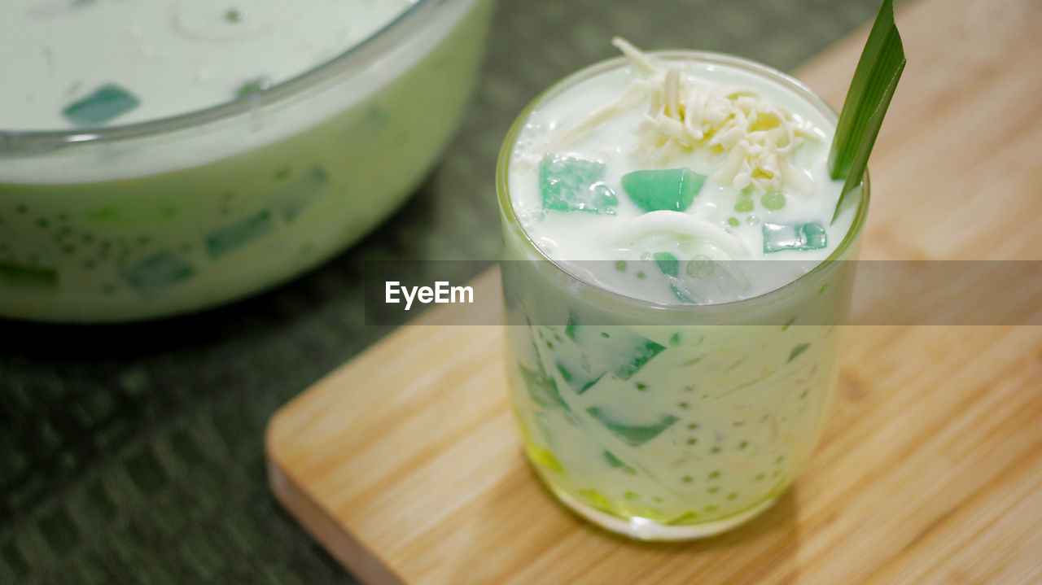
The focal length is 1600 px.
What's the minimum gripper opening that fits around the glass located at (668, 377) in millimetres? 76
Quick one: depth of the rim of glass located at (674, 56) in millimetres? 369
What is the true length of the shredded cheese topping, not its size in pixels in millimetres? 46
